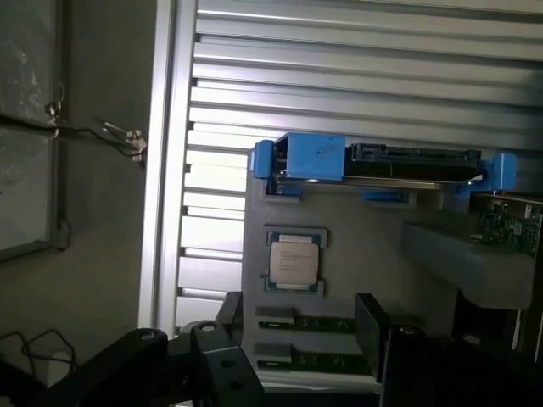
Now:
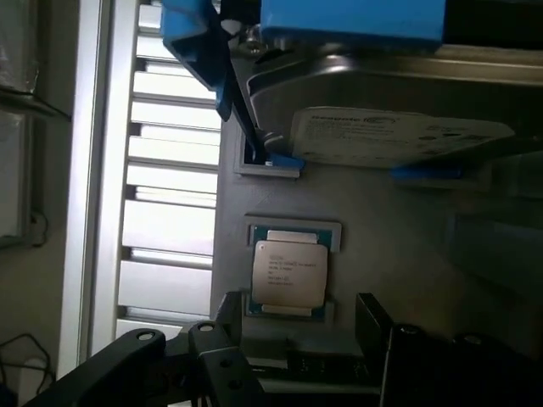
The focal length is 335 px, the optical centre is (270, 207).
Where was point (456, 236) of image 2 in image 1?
[403, 237]
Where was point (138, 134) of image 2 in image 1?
[189, 171]
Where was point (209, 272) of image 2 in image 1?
[240, 264]
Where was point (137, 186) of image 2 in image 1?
[188, 206]
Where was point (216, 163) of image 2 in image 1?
[244, 190]
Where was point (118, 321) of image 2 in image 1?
[178, 298]
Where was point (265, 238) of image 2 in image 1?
[277, 240]
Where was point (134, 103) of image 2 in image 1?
[188, 151]
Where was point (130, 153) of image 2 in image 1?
[185, 185]
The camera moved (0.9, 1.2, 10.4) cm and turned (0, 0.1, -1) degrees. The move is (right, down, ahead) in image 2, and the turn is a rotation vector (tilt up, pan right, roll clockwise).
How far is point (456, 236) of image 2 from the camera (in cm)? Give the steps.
Same point in image 1: (403, 237)
Lens distortion: small
Corrected for the turn = (403, 237) rotated by (0, -0.1, 1) degrees = (402, 239)
Parallax in x = 402 - 456 = -54 px
Pixels from centre = 402 - 270 = 132 px
Depth = (focal length × move right - pixels from centre × move ahead) / parallax = (335 × 0.9 - 132 × 10.4) / (-54) = (301.5 - 1372.8) / (-54) = -1071.3 / (-54) = 19.8 cm
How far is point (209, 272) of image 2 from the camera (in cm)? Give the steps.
Same point in image 1: (240, 264)
Lens distortion: small
Corrected for the turn = (240, 264) rotated by (0, -0.1, 1) degrees = (238, 263)
Parallax in x = 238 - 209 = 29 px
Pixels from centre = 238 - 270 = -32 px
Depth = (focal length × move right - pixels from centre × move ahead) / parallax = (335 × 0.9 - (-32) × 10.4) / 29 = (301.5 - (-332.8)) / 29 = 634.3 / 29 = 21.9 cm
